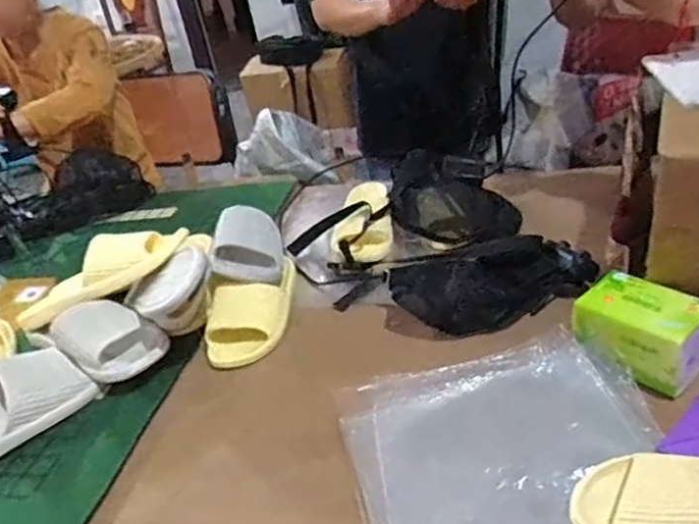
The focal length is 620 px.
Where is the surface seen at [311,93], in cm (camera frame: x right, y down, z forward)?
(-12.8, -60.8, 231.8)

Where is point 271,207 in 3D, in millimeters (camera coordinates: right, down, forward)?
(-146, -103, 1221)

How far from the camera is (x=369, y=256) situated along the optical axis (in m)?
0.982

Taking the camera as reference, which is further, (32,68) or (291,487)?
(32,68)

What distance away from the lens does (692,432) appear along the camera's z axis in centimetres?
58.2

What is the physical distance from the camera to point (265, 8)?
2432 millimetres

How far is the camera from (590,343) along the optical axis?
679 mm

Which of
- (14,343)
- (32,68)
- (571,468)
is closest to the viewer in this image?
(571,468)

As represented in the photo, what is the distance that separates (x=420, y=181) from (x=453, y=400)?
16.79 inches

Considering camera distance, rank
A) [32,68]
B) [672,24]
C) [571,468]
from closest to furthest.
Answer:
1. [571,468]
2. [672,24]
3. [32,68]

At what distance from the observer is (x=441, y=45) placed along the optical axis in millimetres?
1234

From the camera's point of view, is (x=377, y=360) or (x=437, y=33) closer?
(x=377, y=360)

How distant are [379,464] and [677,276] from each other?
39.5cm

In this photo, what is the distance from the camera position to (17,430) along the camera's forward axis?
76.0cm

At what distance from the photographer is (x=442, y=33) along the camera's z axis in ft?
4.006

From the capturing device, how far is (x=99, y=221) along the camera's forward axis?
125.5cm

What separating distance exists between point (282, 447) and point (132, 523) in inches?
6.63

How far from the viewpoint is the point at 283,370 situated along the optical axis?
0.803 meters

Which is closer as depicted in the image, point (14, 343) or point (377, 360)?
point (377, 360)

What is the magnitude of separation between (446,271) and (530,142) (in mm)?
1576

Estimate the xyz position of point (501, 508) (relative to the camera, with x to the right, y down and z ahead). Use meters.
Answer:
(0.145, 0.235, 0.562)

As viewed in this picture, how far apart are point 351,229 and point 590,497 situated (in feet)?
1.882

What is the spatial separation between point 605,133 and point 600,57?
16.4 centimetres
